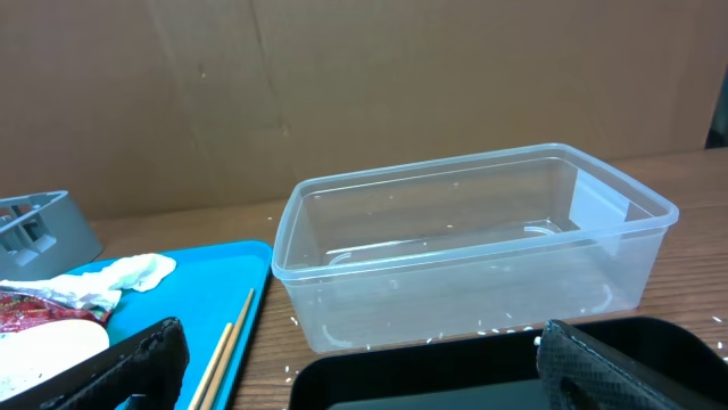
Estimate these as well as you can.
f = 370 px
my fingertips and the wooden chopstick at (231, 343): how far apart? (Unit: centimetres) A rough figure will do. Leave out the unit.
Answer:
29
